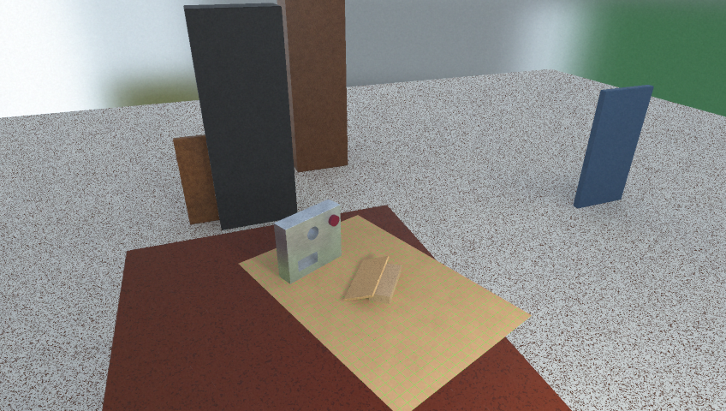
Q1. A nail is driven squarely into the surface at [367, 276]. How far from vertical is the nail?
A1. 21 deg

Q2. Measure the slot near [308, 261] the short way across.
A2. 0.03 metres

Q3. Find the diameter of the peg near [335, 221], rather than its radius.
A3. 0.03 metres

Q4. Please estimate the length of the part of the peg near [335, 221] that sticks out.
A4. 0.01 metres

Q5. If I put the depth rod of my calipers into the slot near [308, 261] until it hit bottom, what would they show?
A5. 0.02 metres

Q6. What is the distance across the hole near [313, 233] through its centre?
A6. 0.04 metres

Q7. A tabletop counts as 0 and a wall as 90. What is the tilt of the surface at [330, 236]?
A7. 90 deg

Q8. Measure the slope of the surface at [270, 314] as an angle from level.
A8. 0 deg

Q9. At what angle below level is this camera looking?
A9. 28 deg

